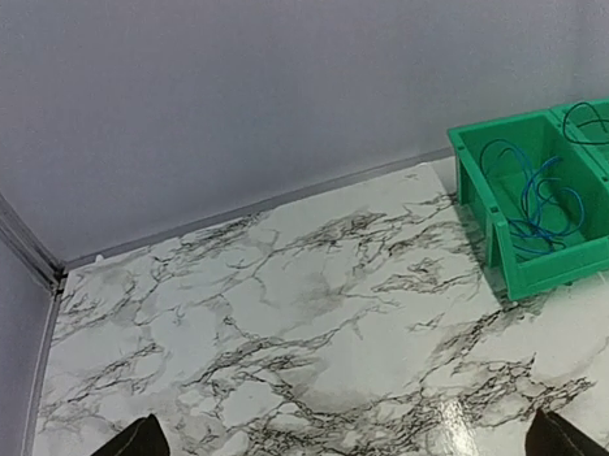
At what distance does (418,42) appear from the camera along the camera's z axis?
442 millimetres

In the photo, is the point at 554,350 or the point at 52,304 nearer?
the point at 554,350

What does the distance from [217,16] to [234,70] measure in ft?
0.210

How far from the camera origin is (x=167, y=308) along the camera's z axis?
468 millimetres

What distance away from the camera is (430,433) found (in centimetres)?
30.4

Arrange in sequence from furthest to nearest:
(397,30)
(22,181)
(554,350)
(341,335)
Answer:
(22,181) → (397,30) → (341,335) → (554,350)

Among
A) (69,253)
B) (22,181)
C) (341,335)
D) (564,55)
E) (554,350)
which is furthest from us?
(69,253)

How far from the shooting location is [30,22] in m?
0.371

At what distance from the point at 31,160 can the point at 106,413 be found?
32.0 centimetres

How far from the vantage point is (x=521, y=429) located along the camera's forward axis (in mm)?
282

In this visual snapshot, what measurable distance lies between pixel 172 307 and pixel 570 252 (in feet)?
1.321

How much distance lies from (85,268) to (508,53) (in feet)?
2.021

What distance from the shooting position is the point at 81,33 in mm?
391

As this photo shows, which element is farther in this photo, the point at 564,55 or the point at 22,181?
the point at 22,181

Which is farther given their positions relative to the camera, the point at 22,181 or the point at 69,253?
the point at 69,253

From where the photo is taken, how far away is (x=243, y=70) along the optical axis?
44.8 centimetres

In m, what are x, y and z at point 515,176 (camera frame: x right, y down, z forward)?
(0.238, -0.059, 0.454)

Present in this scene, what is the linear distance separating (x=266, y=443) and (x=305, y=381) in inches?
2.56

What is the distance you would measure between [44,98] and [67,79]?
0.039m

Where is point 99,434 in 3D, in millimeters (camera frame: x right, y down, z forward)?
(-208, 205, 376)

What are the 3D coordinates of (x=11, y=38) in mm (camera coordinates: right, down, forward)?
(-323, -201, 376)

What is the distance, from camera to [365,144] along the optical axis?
53.1 cm

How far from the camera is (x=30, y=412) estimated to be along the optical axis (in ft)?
1.465
